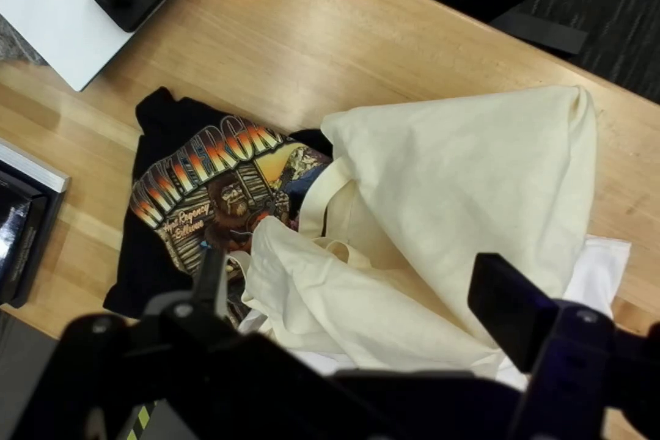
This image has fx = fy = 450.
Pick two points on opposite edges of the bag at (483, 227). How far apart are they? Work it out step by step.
Physical span ≈ 24.5 cm
Opposite edges: (300, 215), (585, 235)
Span in the image = √((585 - 300)² + (235 - 215)²) = 286 px
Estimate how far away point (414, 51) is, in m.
0.45
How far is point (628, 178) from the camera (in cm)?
44.4
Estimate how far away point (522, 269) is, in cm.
28.4
